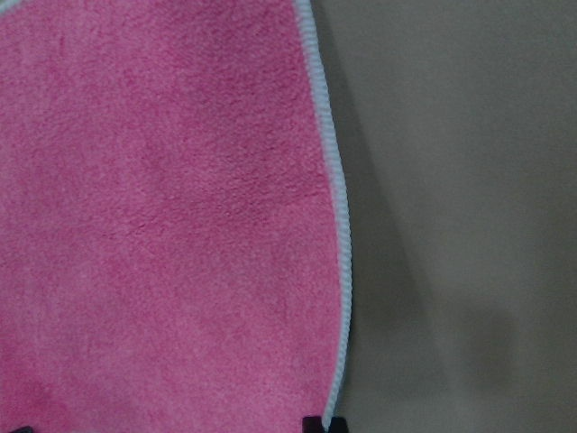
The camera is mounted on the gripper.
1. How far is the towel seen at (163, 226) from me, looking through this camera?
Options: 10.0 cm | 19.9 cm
19.9 cm
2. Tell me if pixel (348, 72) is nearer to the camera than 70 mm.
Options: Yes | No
No
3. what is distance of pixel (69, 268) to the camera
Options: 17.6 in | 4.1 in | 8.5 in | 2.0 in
8.5 in
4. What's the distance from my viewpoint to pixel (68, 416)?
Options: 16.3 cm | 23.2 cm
23.2 cm
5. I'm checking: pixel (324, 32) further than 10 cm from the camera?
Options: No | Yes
Yes
